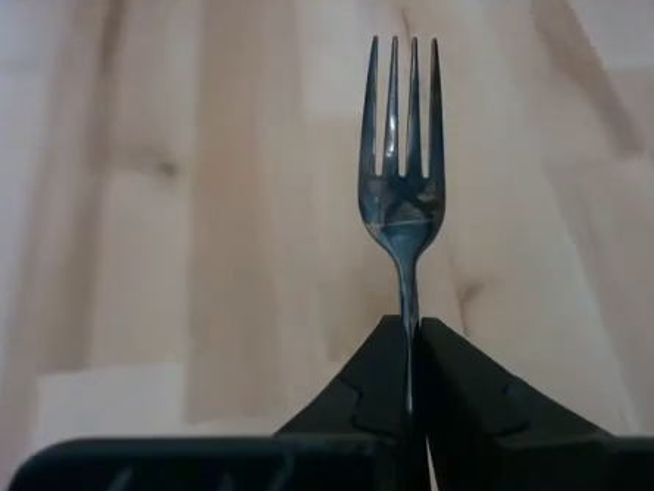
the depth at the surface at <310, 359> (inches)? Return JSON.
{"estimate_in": 5.7}

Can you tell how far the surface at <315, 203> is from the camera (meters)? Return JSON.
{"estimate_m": 0.170}

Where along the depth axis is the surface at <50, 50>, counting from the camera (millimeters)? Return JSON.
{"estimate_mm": 213}

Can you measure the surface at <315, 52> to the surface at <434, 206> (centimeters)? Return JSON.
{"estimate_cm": 11.7}

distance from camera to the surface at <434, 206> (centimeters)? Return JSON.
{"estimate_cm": 12.1}

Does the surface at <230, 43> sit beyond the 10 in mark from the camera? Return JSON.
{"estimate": false}

